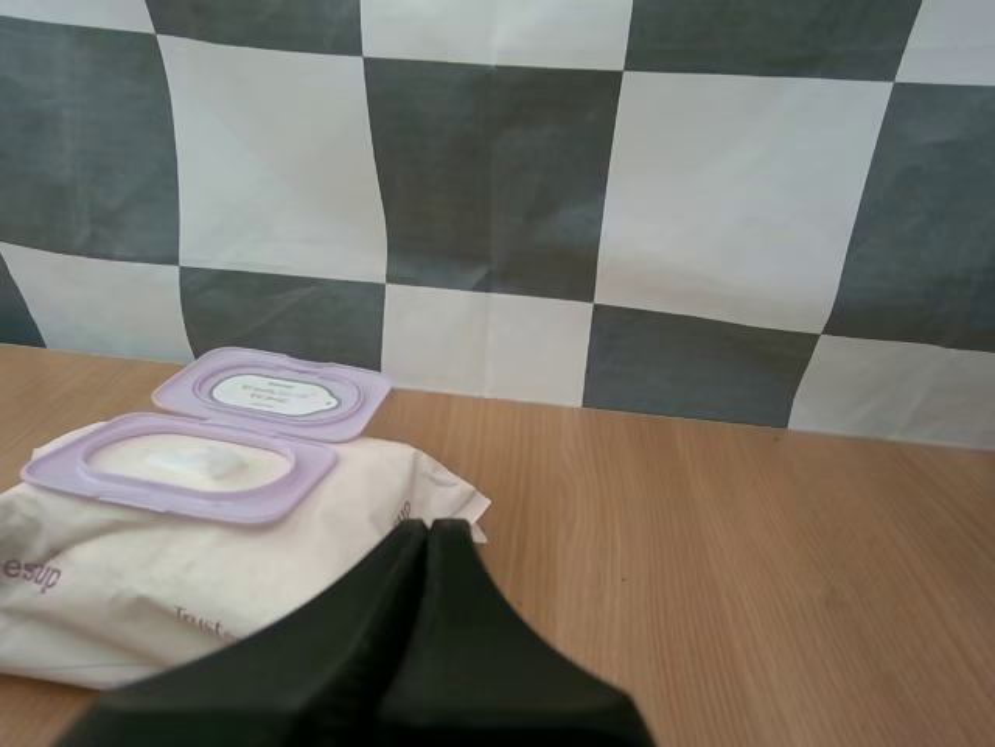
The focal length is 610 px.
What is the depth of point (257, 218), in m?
0.438
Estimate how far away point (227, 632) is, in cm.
19.8
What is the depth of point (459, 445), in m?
0.407
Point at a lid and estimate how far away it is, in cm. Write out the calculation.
Pixel: (254, 389)
Endpoints: (175, 375), (374, 411)
Span in the image = sqrt((374 - 175)**2 + (411 - 375)**2) = 202 px
Physical span ~ 10.9 cm
Distance = focal length * physical span / span in the image = 610 * 10.9 / 202 = 32.9 cm
